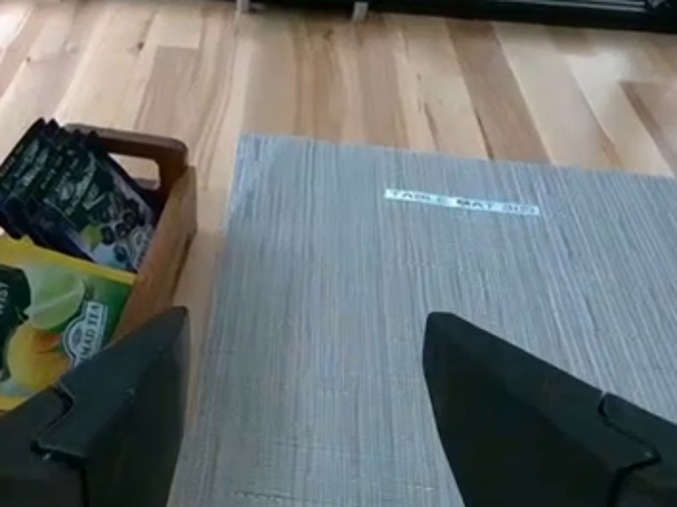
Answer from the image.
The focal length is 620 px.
Relative to where the hand is now, is the yellow sachet at (2, 310) left or right? With the gripper as reference, the yellow sachet at (2, 310) sits to the left.
Looking at this frame, how far are the fingertips from the dark sachet at (65, 188)? The Euclidean distance from the gripper fingertips to the dark sachet at (65, 188) is 22.7 centimeters.
In gripper-forward terms, how far away is the yellow sachet at (2, 310) from the tips? Along where the gripper points, the separation between its tips and the yellow sachet at (2, 310) is 12.1 centimeters.
